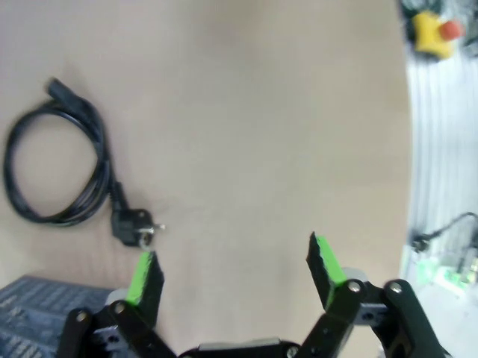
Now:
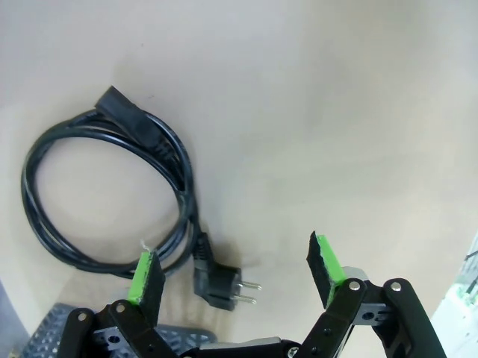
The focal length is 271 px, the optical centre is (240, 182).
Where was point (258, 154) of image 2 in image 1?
[150, 115]
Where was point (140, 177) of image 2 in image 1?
[76, 145]
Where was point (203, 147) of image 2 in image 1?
[114, 116]
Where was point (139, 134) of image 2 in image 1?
[69, 105]
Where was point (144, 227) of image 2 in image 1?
[79, 184]
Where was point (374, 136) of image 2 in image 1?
[240, 87]
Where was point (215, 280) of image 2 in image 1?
[124, 216]
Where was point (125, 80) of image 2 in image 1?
[68, 81]
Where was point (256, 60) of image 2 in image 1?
[143, 53]
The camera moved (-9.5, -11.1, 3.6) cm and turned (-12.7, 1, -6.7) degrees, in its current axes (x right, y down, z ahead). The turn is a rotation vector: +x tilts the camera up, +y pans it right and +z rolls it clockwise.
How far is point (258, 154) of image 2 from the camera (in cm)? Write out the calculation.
Same point in image 1: (150, 115)
Lens distortion: too large to triangulate
Depth by eye ~ 19.4 cm
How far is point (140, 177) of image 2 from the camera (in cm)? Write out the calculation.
Same point in image 1: (76, 145)
Lens distortion: too large to triangulate
Depth by eye ~ 19.5 cm
